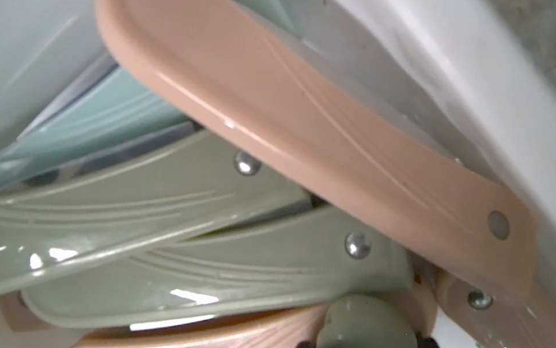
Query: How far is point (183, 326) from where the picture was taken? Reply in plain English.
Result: Seen from the camera, point (183, 326) lies at a depth of 4.3 in.
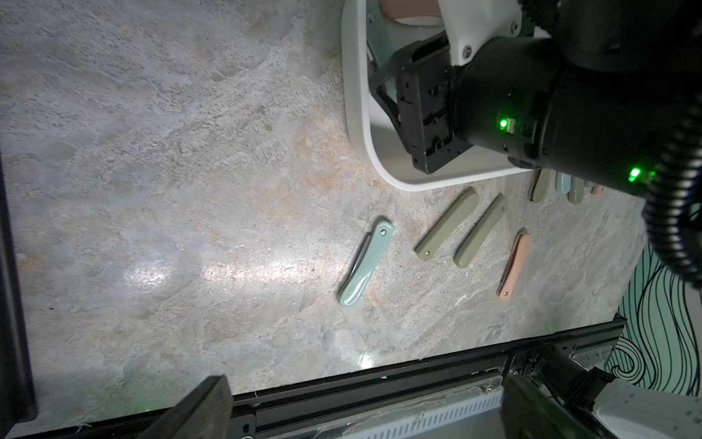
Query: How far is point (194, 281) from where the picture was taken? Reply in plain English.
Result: Seen from the camera, point (194, 281) lies at a depth of 9.4 in.
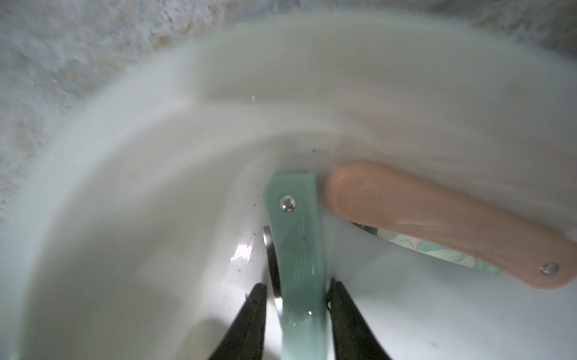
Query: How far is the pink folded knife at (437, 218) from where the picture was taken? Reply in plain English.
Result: Seen from the camera, the pink folded knife at (437, 218) lies at a depth of 3.0 in.
